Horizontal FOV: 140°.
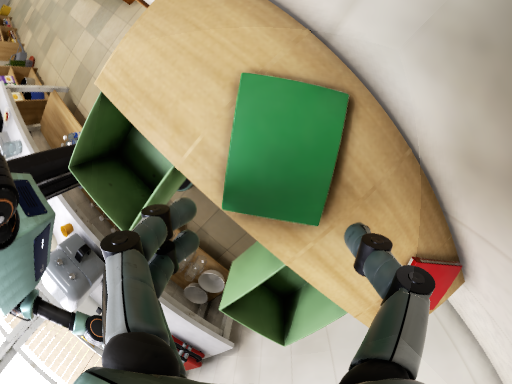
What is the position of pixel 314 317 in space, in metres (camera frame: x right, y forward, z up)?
(0.079, 0.241, -0.170)

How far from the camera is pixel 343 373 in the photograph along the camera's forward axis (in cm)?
49.0

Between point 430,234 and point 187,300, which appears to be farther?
point 187,300

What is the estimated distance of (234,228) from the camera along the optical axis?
1.73 meters

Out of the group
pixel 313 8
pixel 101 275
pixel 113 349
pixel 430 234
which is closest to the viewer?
pixel 113 349

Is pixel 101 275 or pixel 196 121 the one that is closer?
pixel 196 121

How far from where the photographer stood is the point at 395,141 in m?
0.14

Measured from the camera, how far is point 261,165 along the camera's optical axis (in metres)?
0.14

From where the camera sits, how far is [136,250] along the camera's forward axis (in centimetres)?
6.7

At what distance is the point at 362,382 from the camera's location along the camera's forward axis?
2.9cm

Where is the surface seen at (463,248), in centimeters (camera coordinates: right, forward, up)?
(23.5, 14.8, -6.4)

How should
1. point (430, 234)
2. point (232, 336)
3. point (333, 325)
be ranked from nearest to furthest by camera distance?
1. point (430, 234)
2. point (333, 325)
3. point (232, 336)

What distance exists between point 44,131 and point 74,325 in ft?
7.33

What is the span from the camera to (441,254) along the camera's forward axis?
167 millimetres

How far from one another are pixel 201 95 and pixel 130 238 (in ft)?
0.38

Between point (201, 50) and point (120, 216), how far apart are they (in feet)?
0.63

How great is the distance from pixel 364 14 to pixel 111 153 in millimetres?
327

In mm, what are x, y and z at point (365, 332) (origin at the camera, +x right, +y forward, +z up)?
(398, 570, -511)

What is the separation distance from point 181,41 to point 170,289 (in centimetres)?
194.5

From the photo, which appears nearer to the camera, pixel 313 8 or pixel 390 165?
pixel 313 8

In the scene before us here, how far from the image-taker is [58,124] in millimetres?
1325

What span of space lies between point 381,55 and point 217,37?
0.376 feet

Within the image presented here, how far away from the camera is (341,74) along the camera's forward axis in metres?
0.13
